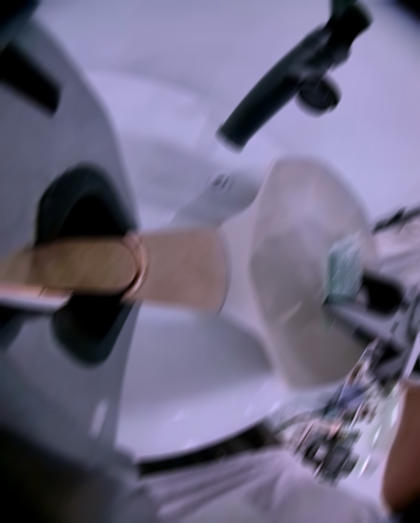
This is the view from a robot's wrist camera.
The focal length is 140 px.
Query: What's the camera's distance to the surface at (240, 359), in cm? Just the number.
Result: 13.8
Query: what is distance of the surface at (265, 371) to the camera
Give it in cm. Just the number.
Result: 13.2
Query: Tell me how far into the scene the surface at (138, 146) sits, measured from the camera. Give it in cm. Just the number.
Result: 11.7
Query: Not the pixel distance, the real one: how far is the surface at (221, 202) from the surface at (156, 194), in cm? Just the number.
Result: 9.7
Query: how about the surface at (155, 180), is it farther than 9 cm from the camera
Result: Yes.
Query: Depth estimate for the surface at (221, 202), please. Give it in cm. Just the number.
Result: 20.2
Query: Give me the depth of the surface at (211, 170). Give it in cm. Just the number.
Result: 16.1
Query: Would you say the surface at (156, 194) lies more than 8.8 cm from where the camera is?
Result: Yes.
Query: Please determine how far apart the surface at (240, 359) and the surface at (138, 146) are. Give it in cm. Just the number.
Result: 26.3
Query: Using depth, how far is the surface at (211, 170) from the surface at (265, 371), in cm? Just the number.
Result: 25.2
